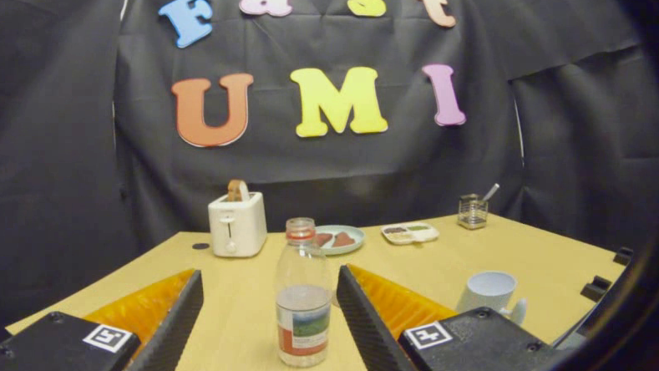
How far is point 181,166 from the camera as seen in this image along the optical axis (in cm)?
89.7

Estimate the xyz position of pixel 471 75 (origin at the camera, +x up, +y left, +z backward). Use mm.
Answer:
(568, -721, -1094)

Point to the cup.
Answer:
(491, 291)

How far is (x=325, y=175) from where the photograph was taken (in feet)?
3.17

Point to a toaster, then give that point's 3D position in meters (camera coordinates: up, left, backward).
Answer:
[236, 224], at (-0.115, 0.229, -0.654)

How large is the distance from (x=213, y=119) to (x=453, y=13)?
1.39 metres

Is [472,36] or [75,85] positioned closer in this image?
[75,85]

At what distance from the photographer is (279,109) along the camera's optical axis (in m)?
0.95

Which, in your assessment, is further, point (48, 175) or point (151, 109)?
point (151, 109)

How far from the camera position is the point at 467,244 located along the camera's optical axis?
0.66 meters

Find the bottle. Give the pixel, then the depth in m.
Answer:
(303, 302), 0.241 m

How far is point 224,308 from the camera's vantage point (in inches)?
15.76

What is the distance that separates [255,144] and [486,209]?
834 mm

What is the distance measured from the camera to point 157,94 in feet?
2.83

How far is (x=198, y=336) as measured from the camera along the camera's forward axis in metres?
0.31

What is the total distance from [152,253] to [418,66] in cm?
126.9

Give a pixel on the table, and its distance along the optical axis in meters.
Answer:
[242, 356], 0.280 meters

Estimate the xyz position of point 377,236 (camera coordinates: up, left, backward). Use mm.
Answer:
(-174, -150, -810)

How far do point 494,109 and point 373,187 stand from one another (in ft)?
2.54

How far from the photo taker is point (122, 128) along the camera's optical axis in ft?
2.69

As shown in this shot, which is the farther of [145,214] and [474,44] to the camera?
[474,44]
